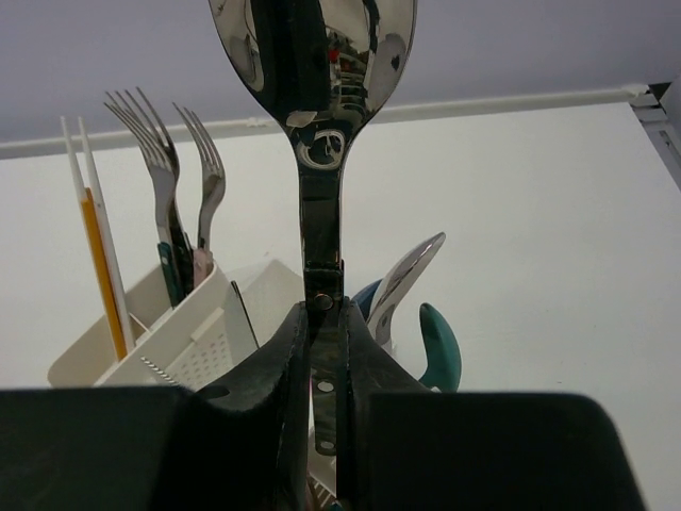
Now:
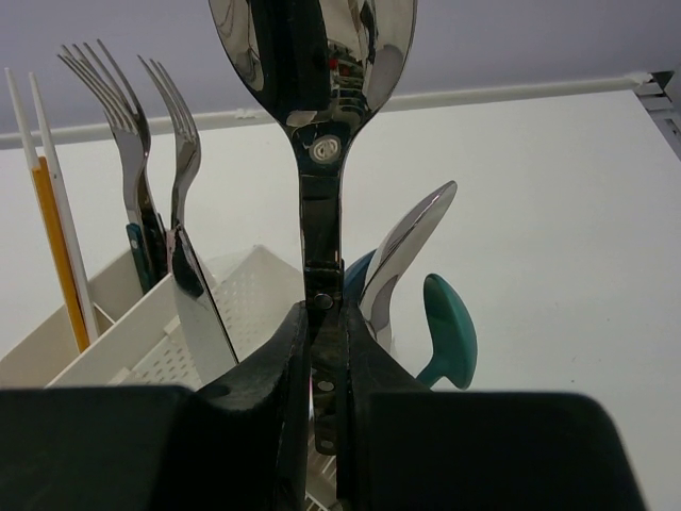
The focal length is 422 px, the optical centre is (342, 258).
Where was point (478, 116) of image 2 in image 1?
[479, 127]
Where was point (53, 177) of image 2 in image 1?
[97, 206]
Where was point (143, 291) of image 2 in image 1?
[171, 301]
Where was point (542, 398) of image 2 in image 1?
on the gripper
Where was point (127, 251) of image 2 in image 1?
[158, 266]
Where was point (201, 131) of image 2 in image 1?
[216, 140]
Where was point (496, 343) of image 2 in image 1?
[491, 347]
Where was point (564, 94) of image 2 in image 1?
[563, 105]
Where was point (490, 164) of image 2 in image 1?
[489, 175]
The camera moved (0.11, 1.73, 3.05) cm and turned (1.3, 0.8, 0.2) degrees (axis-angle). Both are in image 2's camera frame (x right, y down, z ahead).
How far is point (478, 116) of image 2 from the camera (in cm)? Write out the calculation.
Match in image 1: (479, 127)
Lens distortion: small
With the camera's turn undone = (479, 127) rotated by (-1.3, -0.8, -0.2) degrees = (471, 138)
Shift in y = 138 - 116 = 22 px
Pixels from centre = 138 - 258 = -120 px
Depth = (focal length × move down - pixels from centre × move ahead) / shift = (422 × 1.73 - (-120) × 3.05) / 22 = (730.06 - (-366)) / 22 = 1096.06 / 22 = 49.8 cm
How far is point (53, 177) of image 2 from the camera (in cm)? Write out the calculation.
Match in image 1: (97, 206)
Lens distortion: small
With the camera's turn undone = (97, 206) rotated by (-1.3, -0.8, -0.2) degrees = (90, 216)
Shift in y = 216 - 177 = 39 px
Pixels from centre = 216 - 258 = -42 px
Depth = (focal length × move down - pixels from centre × move ahead) / shift = (422 × 1.73 - (-42) × 3.05) / 39 = (730.06 - (-128.1)) / 39 = 858.16 / 39 = 22.0 cm
